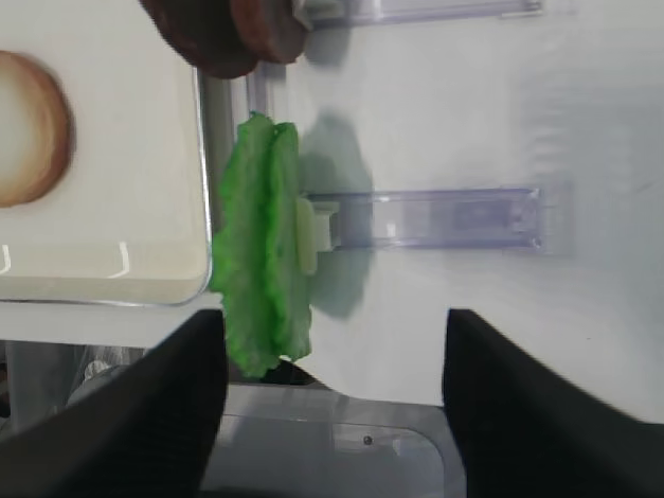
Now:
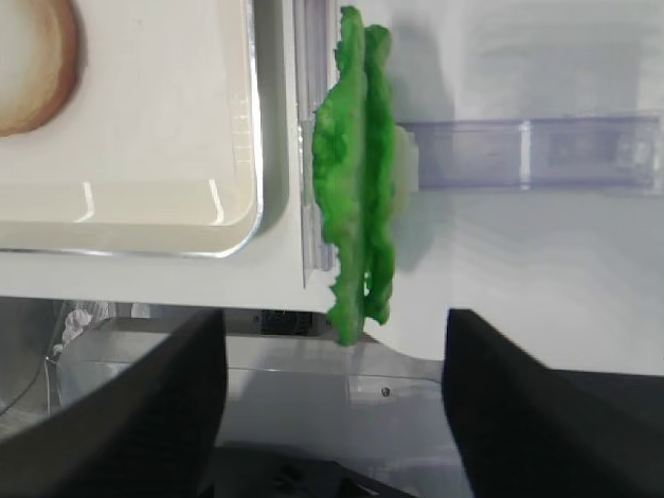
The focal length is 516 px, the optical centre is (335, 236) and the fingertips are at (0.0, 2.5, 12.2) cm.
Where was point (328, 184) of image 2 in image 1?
[213, 248]
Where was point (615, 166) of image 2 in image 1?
[510, 230]
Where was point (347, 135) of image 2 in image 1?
[227, 211]
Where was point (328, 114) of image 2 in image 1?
[216, 196]
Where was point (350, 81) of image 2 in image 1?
[234, 171]
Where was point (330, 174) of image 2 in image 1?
[214, 241]
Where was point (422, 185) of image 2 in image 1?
[341, 246]
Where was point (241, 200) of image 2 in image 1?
[200, 258]
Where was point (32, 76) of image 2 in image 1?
[29, 159]
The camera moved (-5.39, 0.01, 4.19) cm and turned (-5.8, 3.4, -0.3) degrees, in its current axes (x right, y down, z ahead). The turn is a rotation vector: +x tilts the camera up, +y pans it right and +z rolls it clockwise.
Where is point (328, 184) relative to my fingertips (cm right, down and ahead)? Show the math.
In image 1: (213, 248)
Lens distortion: small
Without the rotation = (213, 248) rotated by (5.8, -3.4, 0.3) degrees = (180, 195)
Parallax in x = 180 - 328 = -148 px
Pixels from centre = 180 - 335 = -155 px
Depth = (focal length * move right - pixels from centre * move ahead) / parallax = (516 * (-5.39) - (-155) * 4.19) / (-148) = (-2781.24 - (-649.45)) / (-148) = -2131.79 / (-148) = 14.4 cm
Right of the camera = (x - centre x) * depth / focal length = (328 - 335) * 14.4 / 516 = -0.2 cm
Down from the camera = (y - centre y) * depth / focal length = (184 - 236) * 14.4 / 516 = -1.5 cm
From the fingertips = (right, down, depth) - fingertips = (-0.2, -1.5, 14.4) - (0.0, 2.5, 12.2) = (-0.2, -4.0, 2.2) cm
Between the fingers? no
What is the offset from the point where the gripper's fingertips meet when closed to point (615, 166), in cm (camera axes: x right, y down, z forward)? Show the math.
In image 1: (510, 230)
Lens distortion: small
Without the rotation = (510, 230) rotated by (5.8, -3.4, 0.3) degrees = (478, 179)
Parallax in x = 478 - 615 = -137 px
Pixels from centre = 478 - 335 = 143 px
Depth = (focal length * move right - pixels from centre * move ahead) / parallax = (516 * (-5.39) - 143 * 4.19) / (-137) = (-2781.24 - 599.17) / (-137) = -3380.41 / (-137) = 24.7 cm
Right of the camera = (x - centre x) * depth / focal length = (615 - 335) * 24.7 / 516 = 13.4 cm
Down from the camera = (y - centre y) * depth / focal length = (166 - 236) * 24.7 / 516 = -3.4 cm
From the fingertips = (right, down, depth) - fingertips = (13.4, -3.4, 24.7) - (0.0, 2.5, 12.2) = (13.4, -5.9, 12.5) cm
Between the fingers? no
